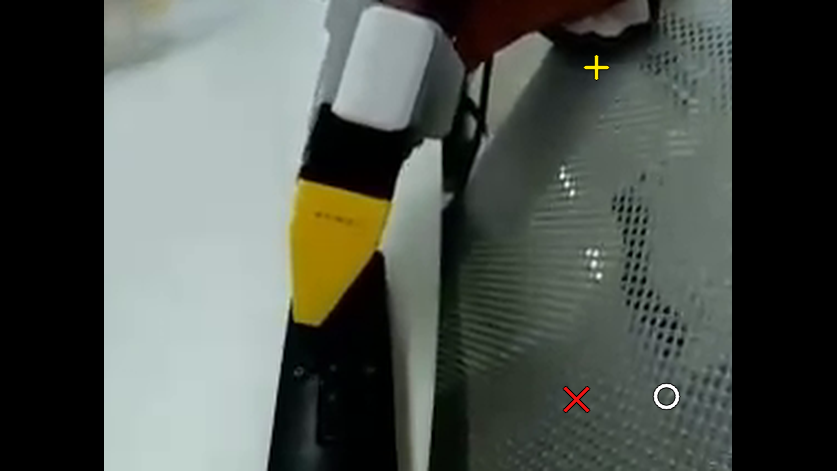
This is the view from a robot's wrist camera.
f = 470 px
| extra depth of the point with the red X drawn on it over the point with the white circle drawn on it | 2.8 cm. |
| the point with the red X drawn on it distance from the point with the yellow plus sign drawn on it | 14.2 cm. |
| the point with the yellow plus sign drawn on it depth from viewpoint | 19.5 cm. |
